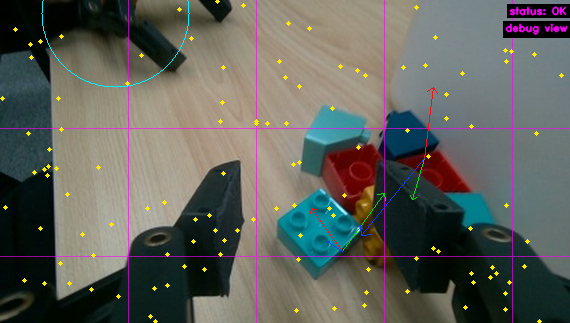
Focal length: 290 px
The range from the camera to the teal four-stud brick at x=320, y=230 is fifteen centimetres.
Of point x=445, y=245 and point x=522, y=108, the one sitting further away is point x=522, y=108.
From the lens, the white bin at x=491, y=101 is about fourteen centimetres away.
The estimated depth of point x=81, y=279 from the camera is fifteen centimetres.
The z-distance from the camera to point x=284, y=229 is fifteen centimetres.
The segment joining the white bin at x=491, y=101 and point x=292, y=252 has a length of twelve centimetres.
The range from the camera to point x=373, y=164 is seventeen centimetres.
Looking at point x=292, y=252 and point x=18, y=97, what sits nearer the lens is point x=292, y=252.
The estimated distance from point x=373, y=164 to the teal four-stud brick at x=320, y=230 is six centimetres.
